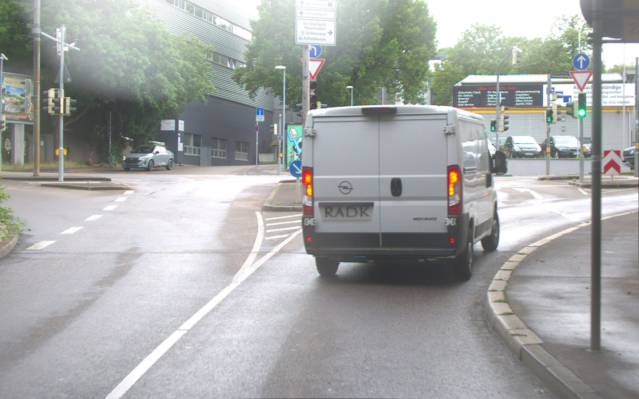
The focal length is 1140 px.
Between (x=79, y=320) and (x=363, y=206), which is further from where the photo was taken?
(x=363, y=206)

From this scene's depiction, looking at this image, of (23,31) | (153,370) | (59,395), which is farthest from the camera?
(23,31)

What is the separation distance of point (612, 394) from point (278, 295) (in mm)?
6436

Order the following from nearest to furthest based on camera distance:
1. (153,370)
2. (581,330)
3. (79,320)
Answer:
(153,370), (581,330), (79,320)

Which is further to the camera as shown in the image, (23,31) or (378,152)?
(23,31)

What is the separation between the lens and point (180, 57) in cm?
7420

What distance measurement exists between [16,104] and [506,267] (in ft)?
166

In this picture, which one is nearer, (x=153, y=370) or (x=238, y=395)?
(x=238, y=395)

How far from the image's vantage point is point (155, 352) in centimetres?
948

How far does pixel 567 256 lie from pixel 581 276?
6.57 feet

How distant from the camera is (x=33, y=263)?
16.5 metres

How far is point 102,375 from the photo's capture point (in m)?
8.42

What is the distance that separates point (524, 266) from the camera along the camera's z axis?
14974 mm

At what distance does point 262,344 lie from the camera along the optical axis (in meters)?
9.82

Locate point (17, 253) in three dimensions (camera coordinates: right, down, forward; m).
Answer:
(-4.69, 0.91, 17.83)

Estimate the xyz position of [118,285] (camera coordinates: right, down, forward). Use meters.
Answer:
(-2.43, 1.09, 13.95)

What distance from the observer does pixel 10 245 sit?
1771cm

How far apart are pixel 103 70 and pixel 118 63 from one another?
428 cm

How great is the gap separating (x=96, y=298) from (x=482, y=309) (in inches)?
169

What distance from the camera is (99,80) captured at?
68.6m

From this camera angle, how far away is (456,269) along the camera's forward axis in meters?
14.2

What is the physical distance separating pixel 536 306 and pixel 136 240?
995cm

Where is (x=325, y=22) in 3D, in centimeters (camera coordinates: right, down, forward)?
(25, -538, 3572)
